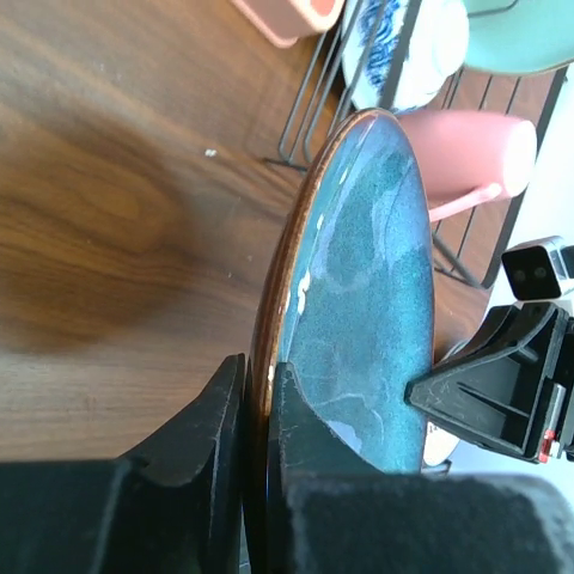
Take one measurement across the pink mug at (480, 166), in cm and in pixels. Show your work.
True size ≈ 7.8 cm
Edges: (462, 110), (491, 200)
Size in pixels = √((491 - 462)² + (200 - 110)²) = 95 px
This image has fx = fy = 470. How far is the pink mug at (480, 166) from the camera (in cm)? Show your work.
Depth = focal length · true size / size in pixels = 470 · 7.8 / 95 = 38.6 cm
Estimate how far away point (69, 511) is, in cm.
3.5
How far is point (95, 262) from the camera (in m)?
0.27
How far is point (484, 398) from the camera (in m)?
0.28
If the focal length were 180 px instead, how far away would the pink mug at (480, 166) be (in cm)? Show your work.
Depth = focal length · true size / size in pixels = 180 · 7.8 / 95 = 14.8 cm
